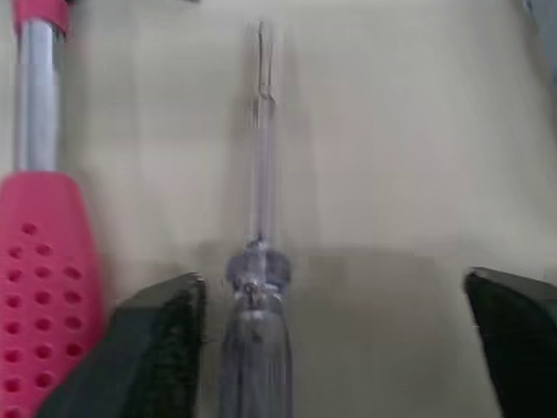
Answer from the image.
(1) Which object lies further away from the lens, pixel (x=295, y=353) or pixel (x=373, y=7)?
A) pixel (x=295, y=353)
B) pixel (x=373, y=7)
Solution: B
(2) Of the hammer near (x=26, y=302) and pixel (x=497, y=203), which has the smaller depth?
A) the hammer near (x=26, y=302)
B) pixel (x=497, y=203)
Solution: A
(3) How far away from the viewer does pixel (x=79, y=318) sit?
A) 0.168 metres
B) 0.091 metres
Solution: B
